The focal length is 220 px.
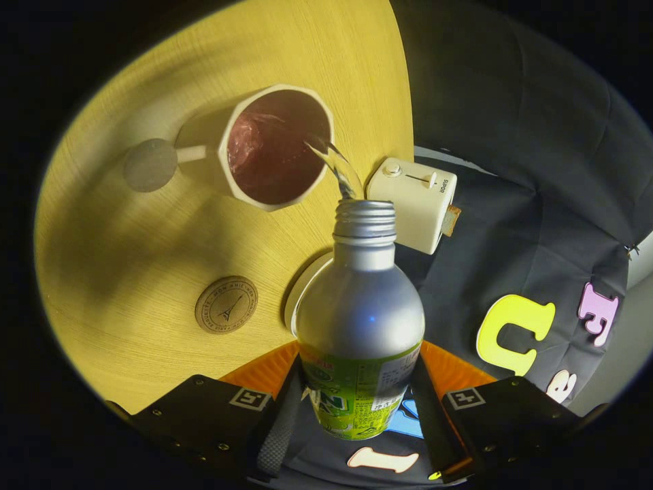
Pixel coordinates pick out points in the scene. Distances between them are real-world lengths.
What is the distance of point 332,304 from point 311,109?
117mm

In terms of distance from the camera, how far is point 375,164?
0.381 meters

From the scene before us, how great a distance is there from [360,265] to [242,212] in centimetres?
15.5

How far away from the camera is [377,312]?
0.081 metres

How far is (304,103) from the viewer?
0.325ft

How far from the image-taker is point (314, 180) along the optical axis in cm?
12.3

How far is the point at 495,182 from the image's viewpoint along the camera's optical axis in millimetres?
655

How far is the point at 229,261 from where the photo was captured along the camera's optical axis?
0.212 metres

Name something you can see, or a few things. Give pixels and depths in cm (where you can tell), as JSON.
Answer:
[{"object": "counter", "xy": [124, 258]}, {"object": "bottle", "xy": [359, 320], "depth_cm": 8.0}, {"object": "coaster", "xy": [226, 304], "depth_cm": 22.2}, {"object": "cup", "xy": [274, 146], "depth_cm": 14.1}]

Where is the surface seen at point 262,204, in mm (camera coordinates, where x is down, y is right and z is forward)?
(-23, -32, 105)

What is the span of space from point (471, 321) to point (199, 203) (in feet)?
2.271

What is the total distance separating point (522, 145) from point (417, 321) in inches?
31.43

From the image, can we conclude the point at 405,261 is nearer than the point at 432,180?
No

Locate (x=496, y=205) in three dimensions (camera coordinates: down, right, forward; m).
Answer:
(-0.177, 0.605, 0.622)

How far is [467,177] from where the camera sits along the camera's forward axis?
0.698 m

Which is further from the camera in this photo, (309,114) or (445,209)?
(445,209)

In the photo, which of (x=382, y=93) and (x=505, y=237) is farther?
(x=505, y=237)

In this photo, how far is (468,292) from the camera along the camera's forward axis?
0.547 metres
